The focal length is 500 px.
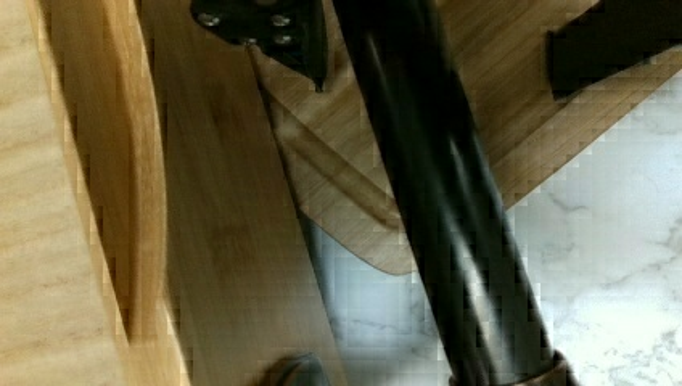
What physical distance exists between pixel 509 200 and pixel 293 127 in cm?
8.6

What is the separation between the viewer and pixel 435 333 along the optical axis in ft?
0.625

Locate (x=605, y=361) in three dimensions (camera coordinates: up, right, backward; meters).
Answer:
(-0.062, 0.093, -0.179)

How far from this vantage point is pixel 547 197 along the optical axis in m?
0.184

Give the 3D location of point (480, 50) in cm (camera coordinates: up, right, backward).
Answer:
(5.1, 4.9, -18.5)

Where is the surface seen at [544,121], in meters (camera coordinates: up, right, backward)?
(0.024, 0.072, -0.182)

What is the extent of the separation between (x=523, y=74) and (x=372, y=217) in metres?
0.077

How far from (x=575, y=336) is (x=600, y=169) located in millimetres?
62

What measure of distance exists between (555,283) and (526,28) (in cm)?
9.4

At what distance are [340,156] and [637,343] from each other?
12.7cm

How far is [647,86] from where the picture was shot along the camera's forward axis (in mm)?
176

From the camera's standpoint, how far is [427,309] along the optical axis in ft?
0.626

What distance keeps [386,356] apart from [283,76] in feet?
0.379

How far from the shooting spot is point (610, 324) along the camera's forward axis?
0.588ft

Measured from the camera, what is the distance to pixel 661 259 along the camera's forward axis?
0.582ft

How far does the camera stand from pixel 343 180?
19.0cm

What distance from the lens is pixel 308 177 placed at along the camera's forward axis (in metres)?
0.192

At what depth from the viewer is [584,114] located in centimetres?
18.0
